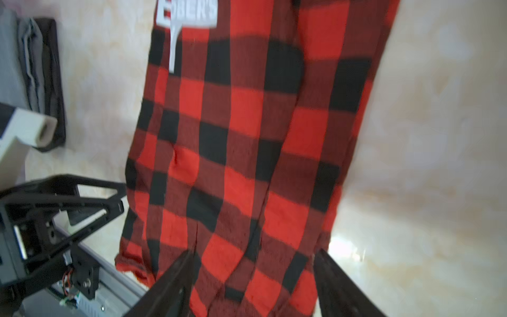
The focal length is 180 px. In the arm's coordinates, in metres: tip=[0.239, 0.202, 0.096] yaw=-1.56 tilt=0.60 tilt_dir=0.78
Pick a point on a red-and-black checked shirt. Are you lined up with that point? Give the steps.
Red-and-black checked shirt: at (242, 150)
Where the gripper would land if it went straight down: (283, 215)
Error right in the picture ≈ -0.038 m
Error up in the picture ≈ 0.053 m
Picture right, in the arm's axes = (cos(yaw), sin(yaw)) = (cos(-1.56), sin(-1.56)) = (0.011, -1.000)
Picture up, in the arm's axes = (-sin(yaw), cos(yaw)) = (1.000, 0.011)
Move = error right × picture right + error up × picture up = -0.038 × (0.011, -1.000) + 0.053 × (1.000, 0.011) = (0.053, 0.039) m
Goal = tip + move = (0.239, 0.202) + (0.053, 0.039) = (0.292, 0.241) m
Length of the move = √(0.053² + 0.039²) = 0.066 m
Lined up (within 0.02 m)? 0.066 ≥ 0.02, so no
